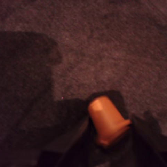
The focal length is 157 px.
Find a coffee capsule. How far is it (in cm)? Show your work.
Position in the image: (105, 120)
Edge pixels: (88, 106), (120, 138)
Size in pixels = √((120 − 88)² + (138 − 106)²) = 45 px
True size ≈ 3.5 cm
Distance from the camera = focal length × true size ÷ size in pixels = 157 × 3.5 ÷ 45 = 12.2 cm
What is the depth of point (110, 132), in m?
0.109
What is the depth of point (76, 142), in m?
0.090
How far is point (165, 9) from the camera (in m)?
0.199
